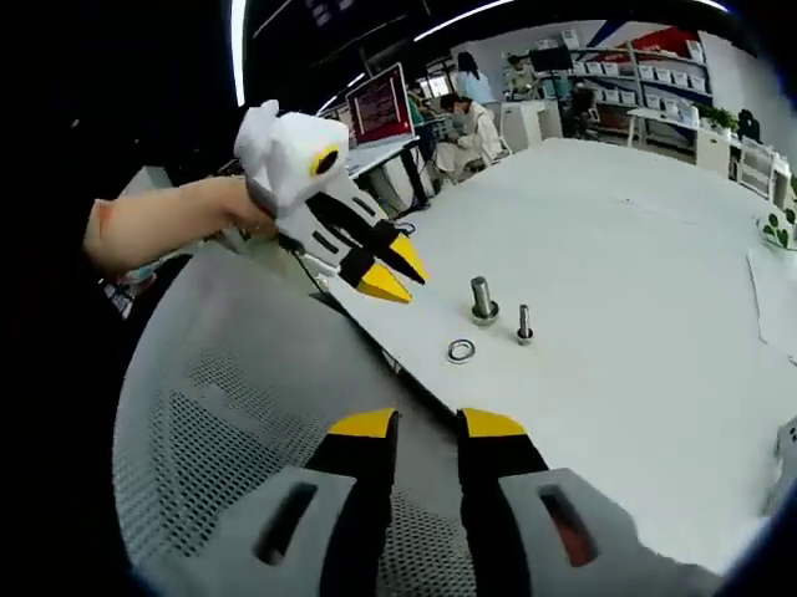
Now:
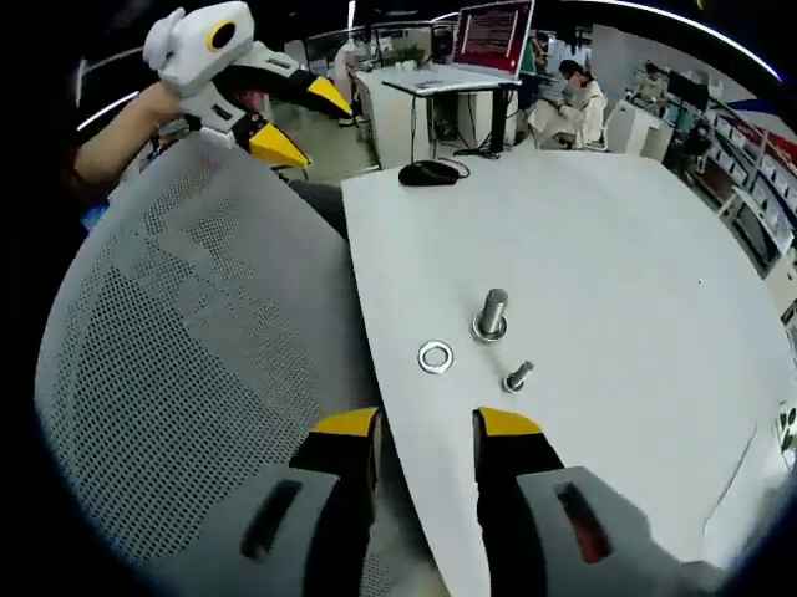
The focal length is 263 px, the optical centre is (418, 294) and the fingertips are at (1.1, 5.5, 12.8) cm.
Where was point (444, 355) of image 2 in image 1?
[465, 347]
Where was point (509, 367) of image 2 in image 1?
[515, 329]
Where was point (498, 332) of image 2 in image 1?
[494, 310]
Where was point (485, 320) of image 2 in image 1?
[479, 305]
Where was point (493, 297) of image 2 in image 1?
[475, 284]
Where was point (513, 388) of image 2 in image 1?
[526, 337]
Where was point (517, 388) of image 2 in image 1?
[529, 336]
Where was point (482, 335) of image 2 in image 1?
[483, 319]
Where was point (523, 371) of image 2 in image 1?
[523, 315]
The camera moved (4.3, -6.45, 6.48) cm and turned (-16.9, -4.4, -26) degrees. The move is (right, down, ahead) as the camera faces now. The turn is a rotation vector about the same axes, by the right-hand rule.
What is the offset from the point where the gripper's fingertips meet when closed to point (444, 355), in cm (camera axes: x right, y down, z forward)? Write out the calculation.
Same point in image 1: (465, 347)
Lens distortion: small
With the camera's turn undone = (465, 347) rotated by (16.9, 4.4, 26) degrees = (473, 291)
Parallax in y = 291 − 355 = -64 px
Pixels from centre = 291 − 294 = -3 px
Depth = (focal length × move down − pixels from centre × move ahead) / parallax = (263 × (-6.45) − (-3) × 6.48) / (-64) = (-1696.35 − (-19.44)) / (-64) = -1676.91 / (-64) = 26.2 cm
Right of the camera = (x − centre x) × depth / focal length = (444 − 418) × 26.2 / 263 = 2.6 cm
Down from the camera = (y − centre y) × depth / focal length = (355 − 294) × 26.2 / 263 = 6.1 cm
Offset = (right, down, depth) − fingertips = (2.6, 6.1, 26.2) − (1.1, 5.5, 12.8) = (1.5, 0.6, 13.4) cm
Between the fingers? no
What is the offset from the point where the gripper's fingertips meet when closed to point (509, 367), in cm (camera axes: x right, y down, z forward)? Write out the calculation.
Same point in image 1: (515, 329)
Lens distortion: small
With the camera's turn undone = (515, 329) rotated by (16.9, 4.4, 26) degrees = (528, 298)
Parallax in y = 298 − 367 = -69 px
Pixels from centre = 298 − 294 = 4 px
Depth = (focal length × move down − pixels from centre × move ahead) / parallax = (263 × (-6.45) − 4 × 6.48) / (-69) = (-1696.35 − 25.92) / (-69) = -1722.27 / (-69) = 25.0 cm
Right of the camera ≈ 9.4 cm
Down from the camera ≈ 7.5 cm
Offset = (right, down, depth) − fingertips = (9.4, 7.5, 25.0) − (1.1, 5.5, 12.8) = (8.3, 2.0, 12.2) cm
Between the fingers? no
